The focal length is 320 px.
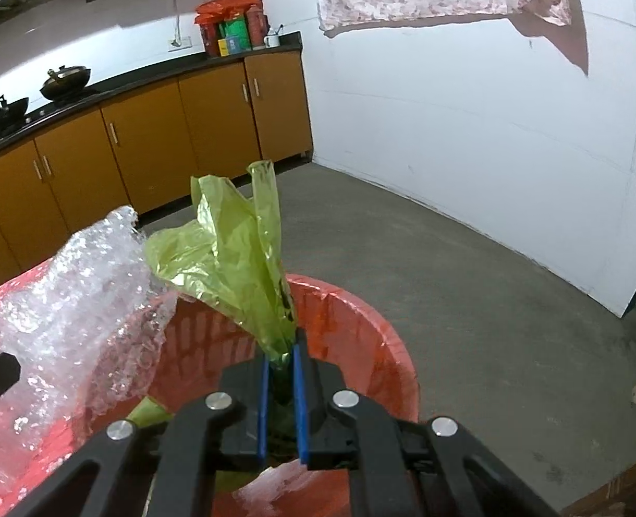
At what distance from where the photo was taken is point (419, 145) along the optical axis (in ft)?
4.30

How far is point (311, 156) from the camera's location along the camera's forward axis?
6.708 feet

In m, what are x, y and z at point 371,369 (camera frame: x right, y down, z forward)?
(0.050, 0.099, 0.276)

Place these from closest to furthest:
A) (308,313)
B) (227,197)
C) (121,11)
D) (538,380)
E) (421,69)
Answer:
(227,197) → (308,313) → (538,380) → (421,69) → (121,11)

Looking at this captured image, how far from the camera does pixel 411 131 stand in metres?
1.31

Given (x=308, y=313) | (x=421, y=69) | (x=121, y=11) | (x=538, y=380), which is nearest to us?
(x=308, y=313)

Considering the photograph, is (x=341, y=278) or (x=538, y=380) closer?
(x=538, y=380)

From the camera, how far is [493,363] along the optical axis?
0.74 meters

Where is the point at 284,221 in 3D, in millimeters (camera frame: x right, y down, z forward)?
(-149, -168, 1445)

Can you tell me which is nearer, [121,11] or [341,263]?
[341,263]

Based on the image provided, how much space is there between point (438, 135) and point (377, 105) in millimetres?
366

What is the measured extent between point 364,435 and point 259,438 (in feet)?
0.08

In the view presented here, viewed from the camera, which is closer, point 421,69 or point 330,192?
point 421,69

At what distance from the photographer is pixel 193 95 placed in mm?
1413

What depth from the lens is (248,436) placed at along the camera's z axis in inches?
2.56

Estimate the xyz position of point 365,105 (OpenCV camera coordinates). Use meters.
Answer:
(0.249, -0.753, 1.457)

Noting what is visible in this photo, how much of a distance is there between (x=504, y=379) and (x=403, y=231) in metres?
0.74

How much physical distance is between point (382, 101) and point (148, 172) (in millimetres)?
1222

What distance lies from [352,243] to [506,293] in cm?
61.8

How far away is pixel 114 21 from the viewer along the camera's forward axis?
4.258ft

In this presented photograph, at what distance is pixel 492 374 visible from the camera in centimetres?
71.1

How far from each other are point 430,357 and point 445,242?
0.56 m

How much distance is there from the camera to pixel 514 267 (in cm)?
102.9
